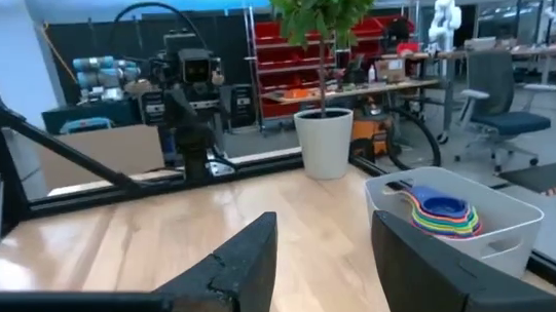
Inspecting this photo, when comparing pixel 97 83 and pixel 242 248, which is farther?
pixel 97 83

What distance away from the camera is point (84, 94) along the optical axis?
238.9cm

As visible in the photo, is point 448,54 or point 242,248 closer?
point 242,248

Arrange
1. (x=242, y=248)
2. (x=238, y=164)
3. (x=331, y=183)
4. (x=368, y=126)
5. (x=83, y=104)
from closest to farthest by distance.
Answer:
1. (x=242, y=248)
2. (x=331, y=183)
3. (x=238, y=164)
4. (x=83, y=104)
5. (x=368, y=126)

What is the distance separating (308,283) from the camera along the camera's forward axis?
1.343 ft

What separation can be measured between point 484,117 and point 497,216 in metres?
2.991

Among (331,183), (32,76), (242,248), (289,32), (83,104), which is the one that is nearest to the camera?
(242,248)

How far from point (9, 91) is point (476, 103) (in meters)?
4.942

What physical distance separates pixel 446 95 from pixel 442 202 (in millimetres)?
3624

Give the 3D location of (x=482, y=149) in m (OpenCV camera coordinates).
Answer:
(2.126, -0.069, 3.366)

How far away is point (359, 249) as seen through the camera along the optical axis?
0.466 m

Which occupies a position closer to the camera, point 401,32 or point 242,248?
point 242,248

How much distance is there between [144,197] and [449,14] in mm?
3555

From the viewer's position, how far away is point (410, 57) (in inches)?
142.27

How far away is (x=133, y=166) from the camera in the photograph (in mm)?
2123

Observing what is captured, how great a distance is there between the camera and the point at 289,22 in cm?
61.1

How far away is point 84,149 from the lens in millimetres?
2014

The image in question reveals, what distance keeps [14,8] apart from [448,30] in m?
4.704

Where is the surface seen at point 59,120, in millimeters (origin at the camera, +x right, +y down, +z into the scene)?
(-1401, -225, 2194)

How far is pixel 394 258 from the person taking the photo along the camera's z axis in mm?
85

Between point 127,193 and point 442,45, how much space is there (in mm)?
3587

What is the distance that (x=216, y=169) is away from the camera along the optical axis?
0.793 m

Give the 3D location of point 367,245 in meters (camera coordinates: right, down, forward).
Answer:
(0.130, 0.131, 0.475)
